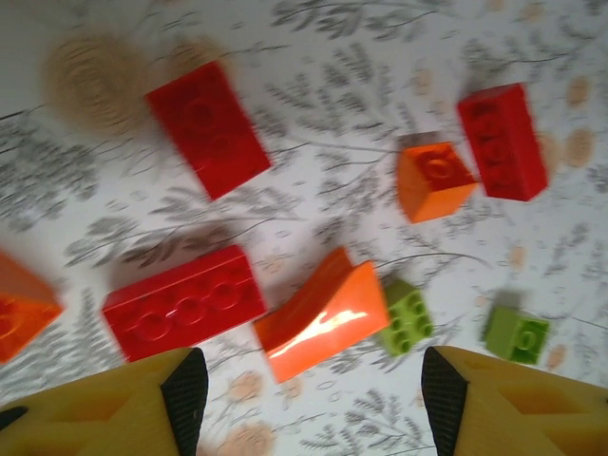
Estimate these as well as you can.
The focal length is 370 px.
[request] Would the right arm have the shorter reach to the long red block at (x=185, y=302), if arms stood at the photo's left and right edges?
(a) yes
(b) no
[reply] b
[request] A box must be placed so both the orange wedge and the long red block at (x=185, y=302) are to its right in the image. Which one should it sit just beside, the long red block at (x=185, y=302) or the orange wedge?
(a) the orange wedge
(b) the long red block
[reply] b
